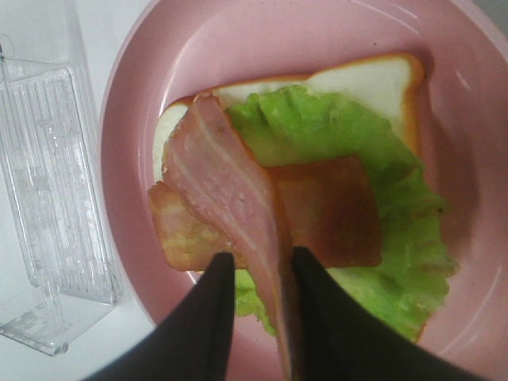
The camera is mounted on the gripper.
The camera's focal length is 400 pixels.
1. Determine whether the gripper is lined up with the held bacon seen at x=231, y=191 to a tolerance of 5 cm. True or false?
true
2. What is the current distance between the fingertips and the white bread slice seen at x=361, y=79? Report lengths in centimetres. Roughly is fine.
8 cm
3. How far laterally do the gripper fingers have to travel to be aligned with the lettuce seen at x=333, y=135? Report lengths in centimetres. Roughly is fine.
right 3 cm
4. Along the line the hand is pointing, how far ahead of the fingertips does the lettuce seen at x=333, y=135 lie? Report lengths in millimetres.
39 mm
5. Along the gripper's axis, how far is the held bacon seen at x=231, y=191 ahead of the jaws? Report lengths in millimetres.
16 mm
